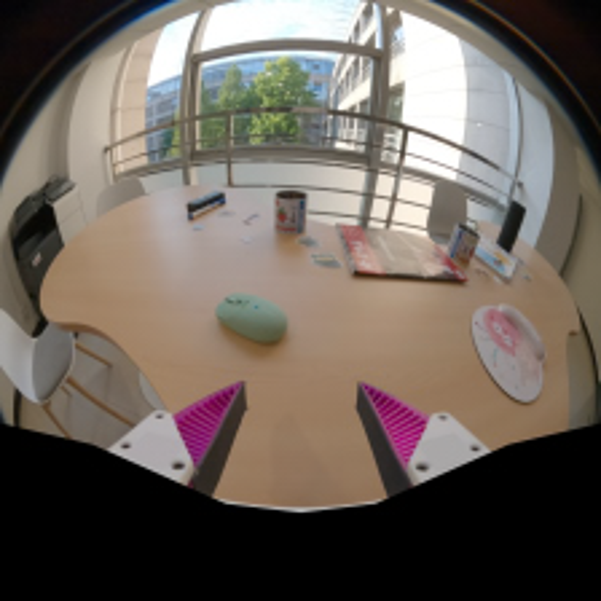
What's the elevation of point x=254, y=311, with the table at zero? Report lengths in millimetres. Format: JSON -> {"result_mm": 32}
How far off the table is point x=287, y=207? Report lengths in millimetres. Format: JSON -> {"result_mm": 63}
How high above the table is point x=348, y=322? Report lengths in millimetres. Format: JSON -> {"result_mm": 0}
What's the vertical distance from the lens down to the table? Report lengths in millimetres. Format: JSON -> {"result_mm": 239}
